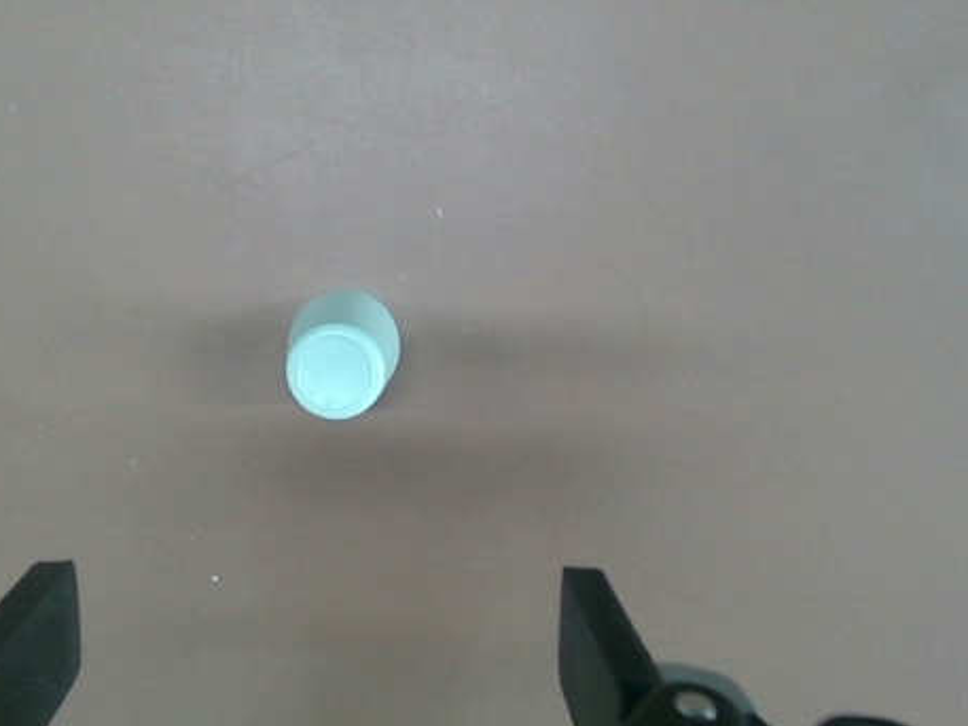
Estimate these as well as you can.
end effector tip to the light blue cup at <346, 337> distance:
11.8 inches
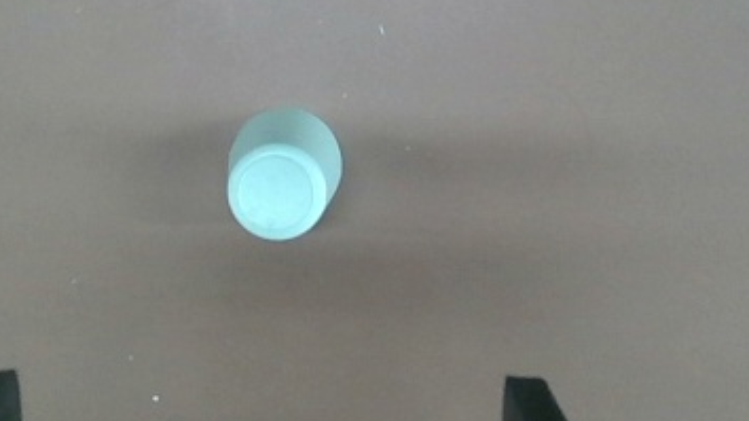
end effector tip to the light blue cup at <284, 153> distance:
11.7 inches
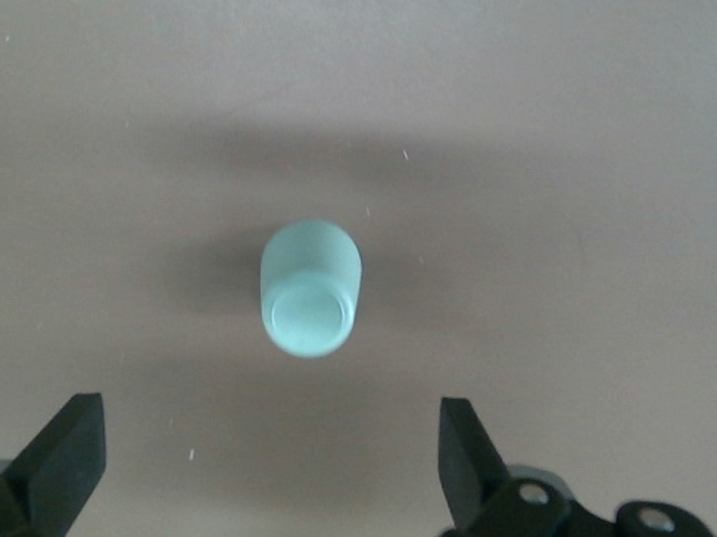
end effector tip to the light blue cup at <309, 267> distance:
7.3 inches
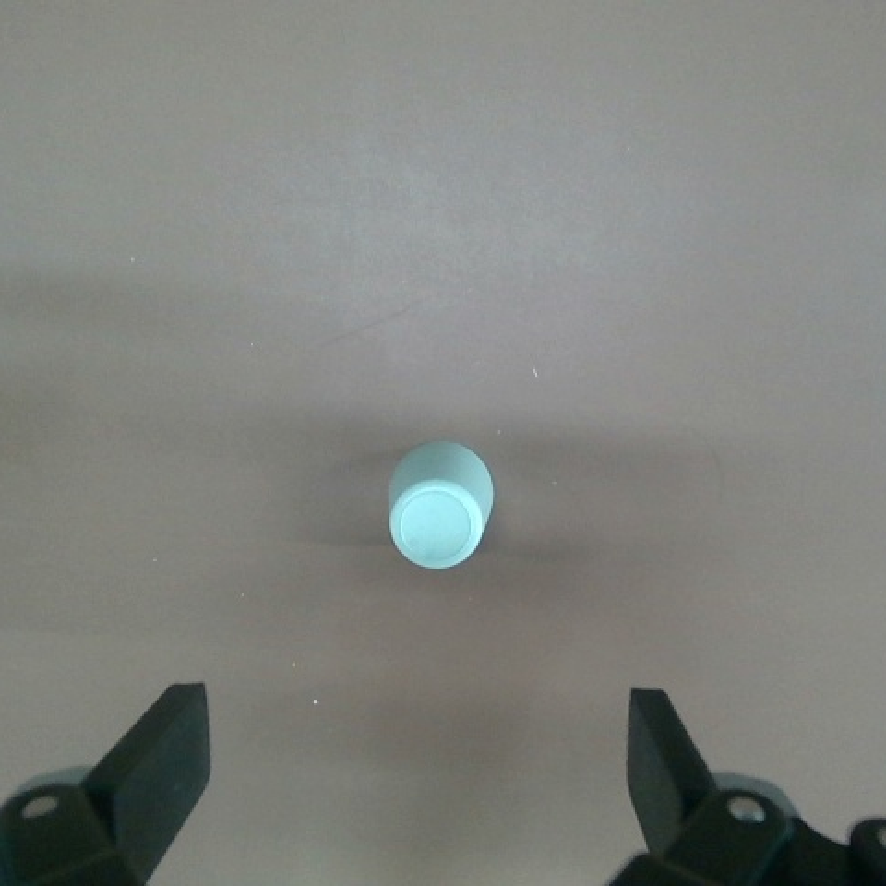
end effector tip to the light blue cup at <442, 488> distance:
10.5 inches
